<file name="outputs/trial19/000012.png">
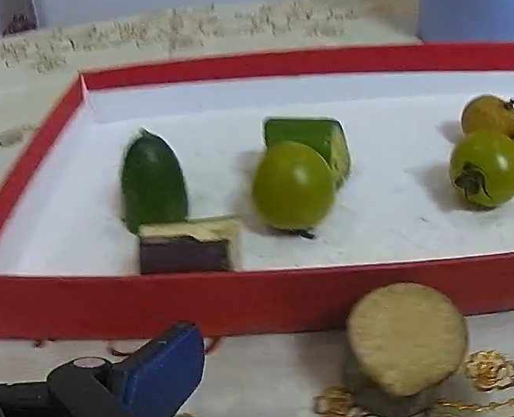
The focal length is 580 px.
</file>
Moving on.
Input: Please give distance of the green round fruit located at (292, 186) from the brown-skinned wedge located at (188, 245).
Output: Measured in 3D, the distance from the green round fruit located at (292, 186) to the brown-skinned wedge located at (188, 245) is 2.2in.
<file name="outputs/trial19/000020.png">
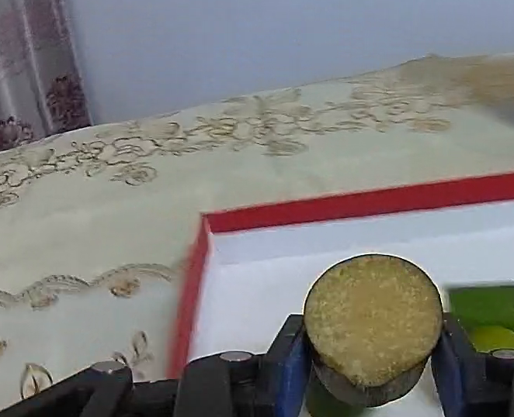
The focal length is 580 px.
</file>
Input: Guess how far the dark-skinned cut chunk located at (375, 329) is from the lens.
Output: The estimated depth of the dark-skinned cut chunk located at (375, 329) from the camera is 5.4in.
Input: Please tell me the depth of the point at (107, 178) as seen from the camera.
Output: The distance from the camera to the point at (107, 178) is 17.8in.
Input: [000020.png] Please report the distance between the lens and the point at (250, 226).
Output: The point at (250, 226) appears at a camera distance of 12.6in.
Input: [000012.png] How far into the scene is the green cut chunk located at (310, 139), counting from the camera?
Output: The depth of the green cut chunk located at (310, 139) is 9.9in.
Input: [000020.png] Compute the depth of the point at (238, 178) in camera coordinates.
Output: The point at (238, 178) lies at roughly 16.7in from the camera.
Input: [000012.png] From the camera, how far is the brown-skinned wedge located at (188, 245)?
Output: The brown-skinned wedge located at (188, 245) is at a depth of 7.6in.
